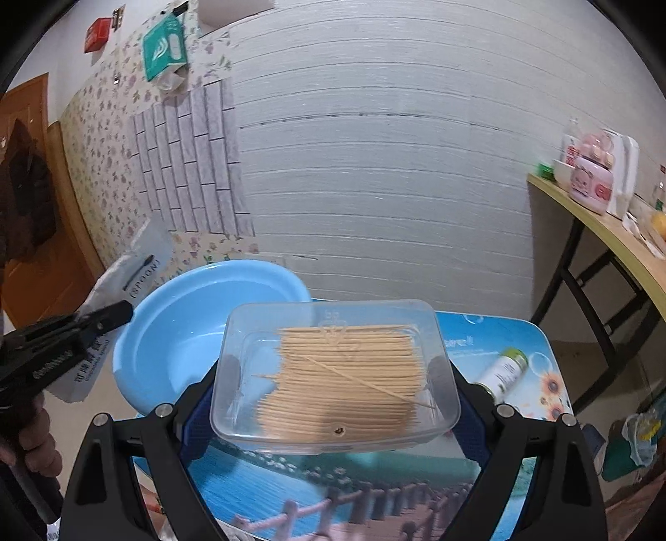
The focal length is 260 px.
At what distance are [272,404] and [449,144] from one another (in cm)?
72.4

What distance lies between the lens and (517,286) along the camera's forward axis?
2.446ft

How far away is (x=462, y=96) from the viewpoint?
1.524ft

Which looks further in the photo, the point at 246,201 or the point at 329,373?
the point at 246,201

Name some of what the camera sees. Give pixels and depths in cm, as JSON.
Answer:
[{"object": "picture-printed table", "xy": [520, 333], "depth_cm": 33.6}, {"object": "basin", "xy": [175, 328], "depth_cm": 32.6}, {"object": "small green-capped bottle", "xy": [505, 370], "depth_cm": 23.4}]

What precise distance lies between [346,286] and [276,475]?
775 millimetres

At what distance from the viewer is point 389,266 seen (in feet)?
2.777

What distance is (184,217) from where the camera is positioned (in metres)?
0.938

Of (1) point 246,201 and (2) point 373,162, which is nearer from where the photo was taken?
(2) point 373,162

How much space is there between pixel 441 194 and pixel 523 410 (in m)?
0.604

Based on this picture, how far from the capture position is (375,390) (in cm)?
8.5

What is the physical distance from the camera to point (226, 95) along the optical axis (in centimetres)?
59.5

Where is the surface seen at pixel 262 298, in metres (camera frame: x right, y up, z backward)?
(-0.102, -0.018, -0.358)

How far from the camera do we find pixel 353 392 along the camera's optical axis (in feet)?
0.278

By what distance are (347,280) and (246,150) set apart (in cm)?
58.1

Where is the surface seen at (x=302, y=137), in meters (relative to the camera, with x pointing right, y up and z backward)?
(-0.090, 0.434, -0.652)

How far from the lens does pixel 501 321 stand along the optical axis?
36.3 cm

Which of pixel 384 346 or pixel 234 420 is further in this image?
pixel 384 346
